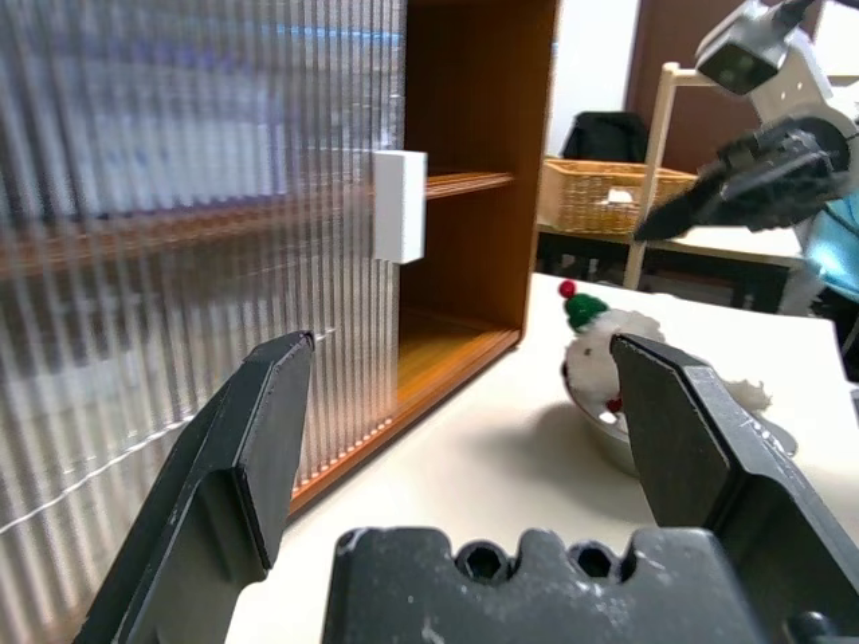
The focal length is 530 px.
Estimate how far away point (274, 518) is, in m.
0.080
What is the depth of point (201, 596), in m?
0.066
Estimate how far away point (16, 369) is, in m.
0.168
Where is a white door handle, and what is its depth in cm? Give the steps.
Pixel: (397, 205)
Edge pixels: (400, 150), (400, 263)
Size in pixels = 263 - 150 = 113 px
Real size ≈ 6.1 cm
Distance from the camera = focal length * real size / size in pixels = 530 * 6.1 / 113 = 28.6 cm
